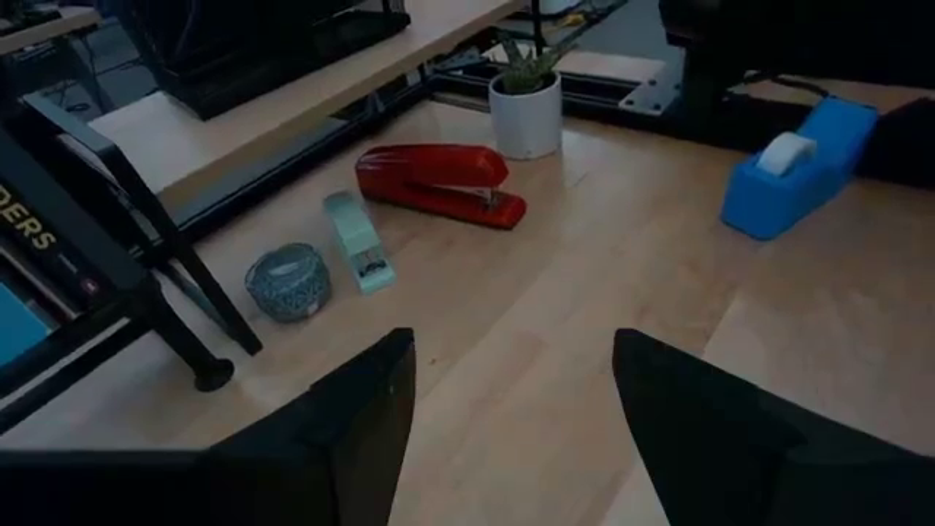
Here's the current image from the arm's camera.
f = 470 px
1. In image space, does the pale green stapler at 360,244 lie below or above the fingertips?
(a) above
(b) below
(a) above
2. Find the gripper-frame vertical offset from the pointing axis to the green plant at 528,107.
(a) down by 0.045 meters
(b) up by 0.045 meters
(b) up by 0.045 meters
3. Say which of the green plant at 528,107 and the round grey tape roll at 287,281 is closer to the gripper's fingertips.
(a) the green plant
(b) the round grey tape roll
(b) the round grey tape roll
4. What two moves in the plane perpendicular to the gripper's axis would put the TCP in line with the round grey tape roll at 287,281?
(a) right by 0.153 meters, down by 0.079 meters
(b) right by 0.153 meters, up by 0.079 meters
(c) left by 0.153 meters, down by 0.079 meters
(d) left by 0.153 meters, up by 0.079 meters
(c) left by 0.153 meters, down by 0.079 meters
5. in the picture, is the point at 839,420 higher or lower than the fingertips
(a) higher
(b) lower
(b) lower
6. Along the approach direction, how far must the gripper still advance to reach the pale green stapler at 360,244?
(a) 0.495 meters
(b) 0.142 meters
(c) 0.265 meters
(c) 0.265 meters
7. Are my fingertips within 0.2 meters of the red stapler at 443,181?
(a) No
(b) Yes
(a) No
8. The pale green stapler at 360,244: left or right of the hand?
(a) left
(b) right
(a) left
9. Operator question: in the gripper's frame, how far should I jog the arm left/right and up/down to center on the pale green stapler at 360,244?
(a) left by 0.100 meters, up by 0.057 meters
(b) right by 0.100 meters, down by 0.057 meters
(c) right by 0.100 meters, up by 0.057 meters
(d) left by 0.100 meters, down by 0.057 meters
(d) left by 0.100 meters, down by 0.057 meters
